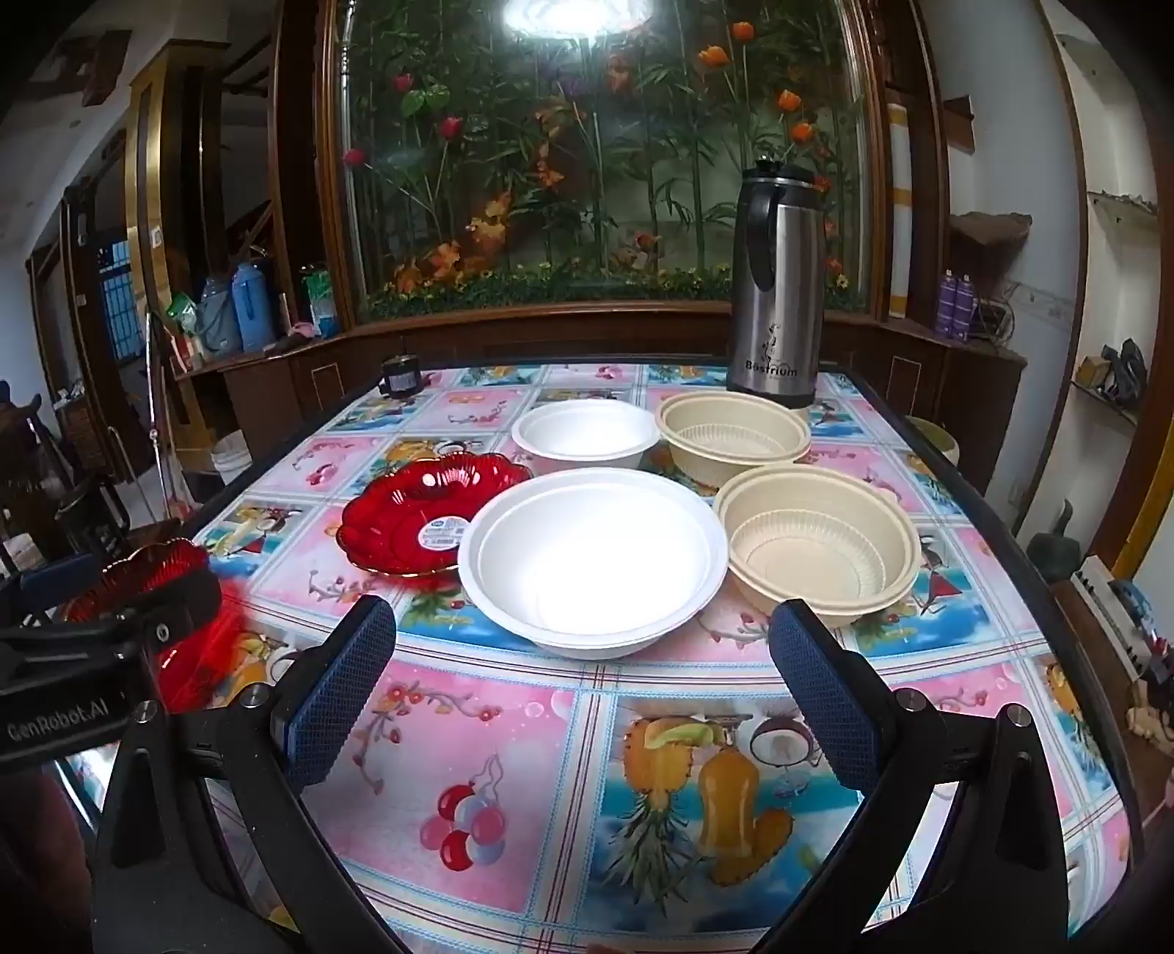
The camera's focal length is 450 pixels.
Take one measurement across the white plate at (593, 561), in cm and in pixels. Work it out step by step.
True size ≈ 14.4 cm
Opposite edges: (458, 563), (726, 563)
Apparent size = 726 - 458 = 268 px
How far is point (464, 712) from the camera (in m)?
0.21
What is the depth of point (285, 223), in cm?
117.8
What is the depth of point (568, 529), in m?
0.30
